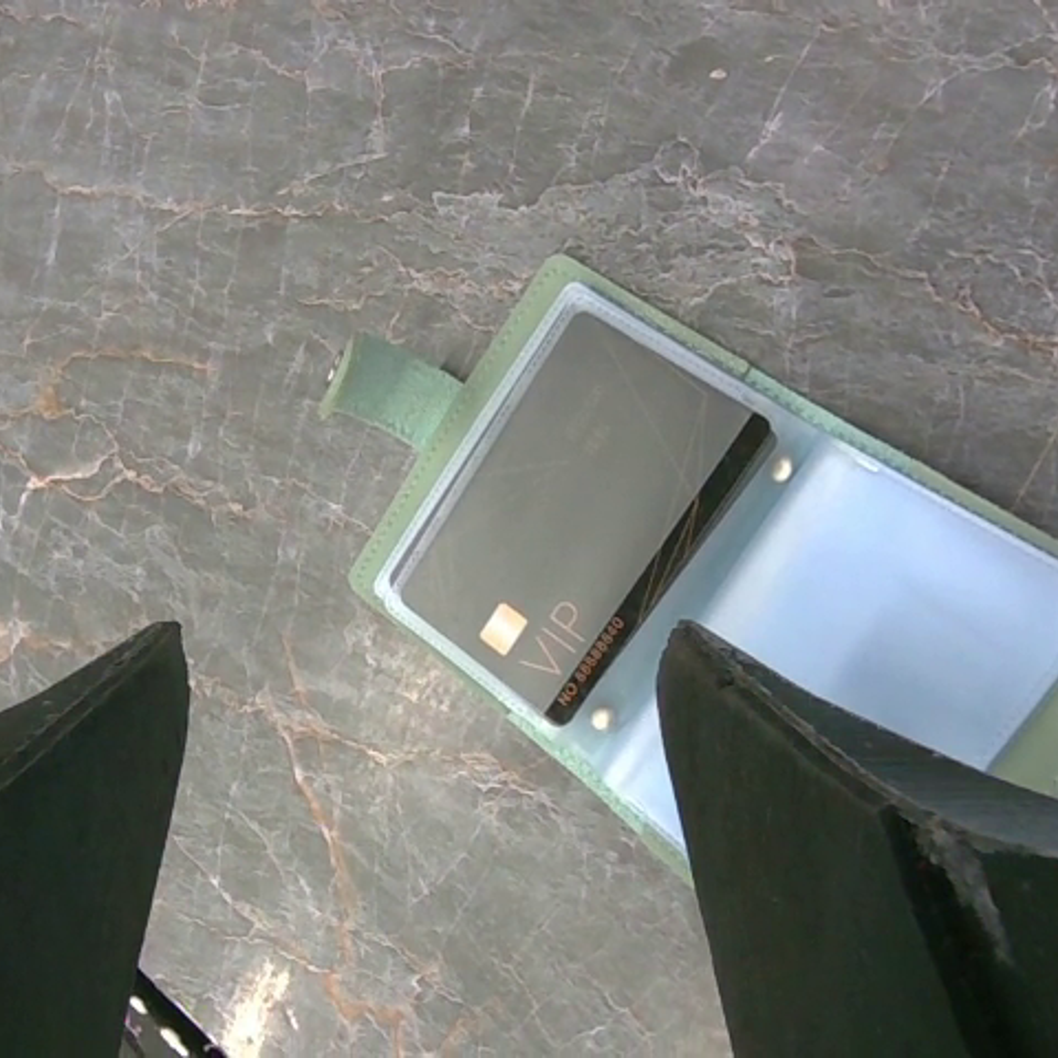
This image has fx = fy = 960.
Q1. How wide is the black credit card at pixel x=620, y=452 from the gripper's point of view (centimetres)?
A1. 5.6 cm wide.

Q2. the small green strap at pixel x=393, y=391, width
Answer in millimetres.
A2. Roughly 20 mm.

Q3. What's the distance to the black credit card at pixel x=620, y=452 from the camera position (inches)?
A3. Somewhere near 8.8 in.

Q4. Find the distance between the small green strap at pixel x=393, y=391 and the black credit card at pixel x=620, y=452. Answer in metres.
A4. Approximately 0.061 m.

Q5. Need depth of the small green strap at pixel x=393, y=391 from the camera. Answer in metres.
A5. It's about 0.246 m away.

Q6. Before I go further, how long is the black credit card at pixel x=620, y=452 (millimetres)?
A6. Somewhere around 85 mm.

